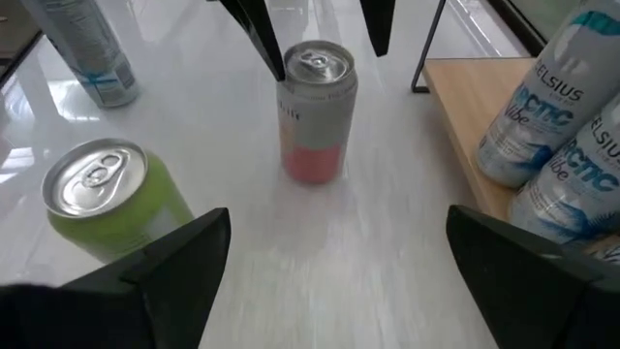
Suppose a camera move to centre the silver lid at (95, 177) is too large. Which side of centre will the silver lid end up on, left or right? -> Right
Which would be the incorrect pick if the instruction was 'take the one on the left in this view', the tall can at (317, 91) or the silver lid? -> The tall can
Suppose the tall can at (317, 91) is centered in the frame; which way should the camera turn to center the Sanzo can at (117, 206) instead, right or left? -> Left
If one arm comes in from the left edge of the photo and another from the right, which arm is farther from the Sanzo can at (117, 206), right or left? -> Right
A scanner reads this picture one horizontal line at a time, beginning with the bottom line. Which of the silver lid or the tall can at (317, 91) does it reach first? -> The silver lid
